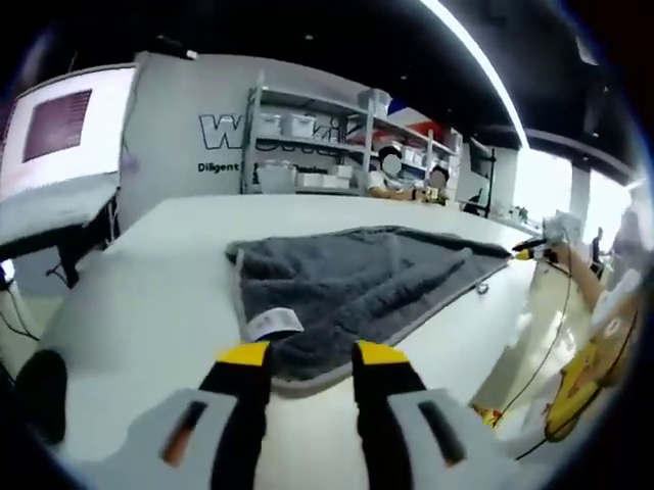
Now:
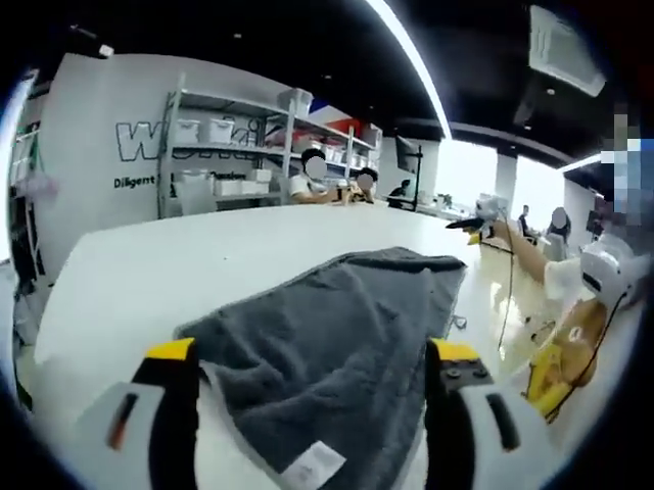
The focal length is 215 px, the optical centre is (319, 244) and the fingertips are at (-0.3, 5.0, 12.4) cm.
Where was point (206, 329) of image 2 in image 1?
[252, 242]
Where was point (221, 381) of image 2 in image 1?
[244, 258]
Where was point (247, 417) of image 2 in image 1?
[251, 280]
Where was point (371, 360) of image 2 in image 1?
[372, 278]
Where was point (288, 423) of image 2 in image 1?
[279, 291]
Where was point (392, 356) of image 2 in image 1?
[391, 279]
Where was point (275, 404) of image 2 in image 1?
[277, 280]
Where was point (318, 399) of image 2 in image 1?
[311, 286]
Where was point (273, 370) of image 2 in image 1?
[288, 264]
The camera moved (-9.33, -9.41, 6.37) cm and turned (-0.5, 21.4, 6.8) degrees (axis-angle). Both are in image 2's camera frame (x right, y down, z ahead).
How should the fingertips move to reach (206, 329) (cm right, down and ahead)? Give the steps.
Match in image 1: (252, 242)
Lens distortion: too large to triangulate
Depth by eye: about 24.1 cm
Right of the camera: about -15.1 cm
Down from the camera: about 11.4 cm
From the fingertips = (right, down, depth) - fingertips = (-15.1, 11.4, 24.1) - (-0.3, 5.0, 12.4) = (-14.8, 6.4, 11.7) cm
Between the fingers? no
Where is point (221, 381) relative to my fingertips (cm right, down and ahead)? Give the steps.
Match in image 1: (244, 258)
Lens distortion: too large to triangulate
Depth by eye: about 15.2 cm
Right of the camera: about -9.0 cm
Down from the camera: about 12.6 cm
From the fingertips = (right, down, depth) - fingertips = (-9.0, 12.6, 15.2) - (-0.3, 5.0, 12.4) = (-8.7, 7.6, 2.8) cm
Between the fingers? no
